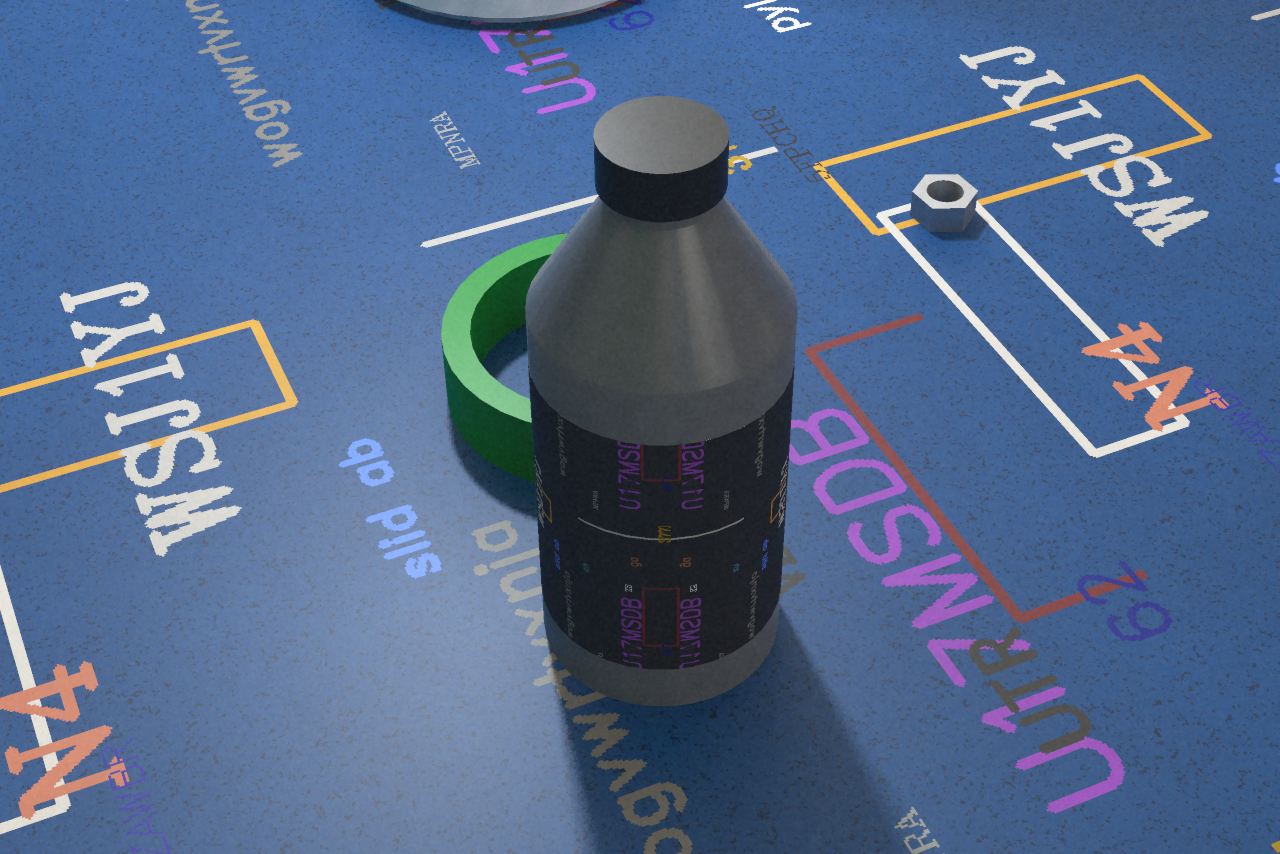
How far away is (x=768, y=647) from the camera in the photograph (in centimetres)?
53.4

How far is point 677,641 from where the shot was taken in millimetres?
506

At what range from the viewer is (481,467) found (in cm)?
59.0

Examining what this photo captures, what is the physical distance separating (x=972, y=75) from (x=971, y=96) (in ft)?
0.05

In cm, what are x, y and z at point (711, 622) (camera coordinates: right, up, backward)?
(1.8, -5.0, -50.4)

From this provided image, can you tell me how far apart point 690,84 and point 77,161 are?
22.3 centimetres

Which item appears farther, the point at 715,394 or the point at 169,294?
the point at 169,294

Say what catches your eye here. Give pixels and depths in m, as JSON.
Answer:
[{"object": "nut", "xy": [943, 203], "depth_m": 0.667}]

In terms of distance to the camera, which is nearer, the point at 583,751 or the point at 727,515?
the point at 727,515

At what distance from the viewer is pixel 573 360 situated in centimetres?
45.3

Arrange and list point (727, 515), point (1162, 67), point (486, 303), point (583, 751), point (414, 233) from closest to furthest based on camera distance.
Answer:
point (727, 515) → point (583, 751) → point (486, 303) → point (414, 233) → point (1162, 67)

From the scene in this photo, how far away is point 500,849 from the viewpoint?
0.49m

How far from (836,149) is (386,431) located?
0.21m

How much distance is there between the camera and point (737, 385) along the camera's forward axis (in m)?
0.45

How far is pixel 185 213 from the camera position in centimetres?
68.3

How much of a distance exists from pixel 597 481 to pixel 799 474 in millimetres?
128

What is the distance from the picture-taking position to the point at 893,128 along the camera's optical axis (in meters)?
0.72

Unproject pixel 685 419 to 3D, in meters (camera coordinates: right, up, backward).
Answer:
(0.010, 0.002, -0.454)
